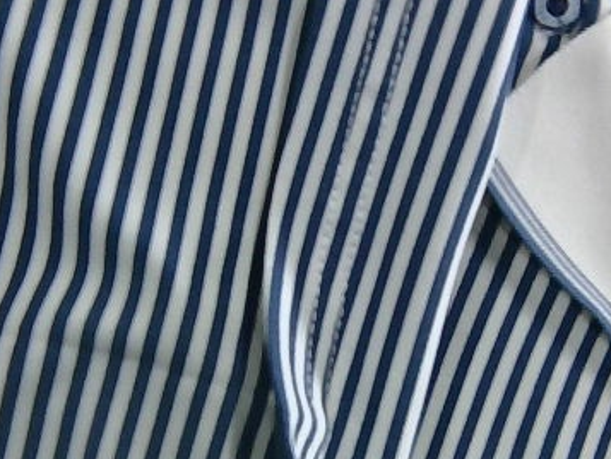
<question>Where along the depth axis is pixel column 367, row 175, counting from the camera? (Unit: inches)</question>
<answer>Close to 6.9 in.</answer>
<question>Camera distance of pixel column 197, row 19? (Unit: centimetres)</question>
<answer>17.6 cm or so.</answer>
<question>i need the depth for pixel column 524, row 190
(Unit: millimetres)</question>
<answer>Its depth is about 182 mm.</answer>
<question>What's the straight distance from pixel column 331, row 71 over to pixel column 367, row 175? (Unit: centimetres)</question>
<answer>2.4 cm</answer>
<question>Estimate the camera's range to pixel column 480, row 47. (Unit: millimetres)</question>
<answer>178 mm, roughly.</answer>
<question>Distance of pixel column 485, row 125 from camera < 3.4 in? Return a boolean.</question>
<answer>false</answer>
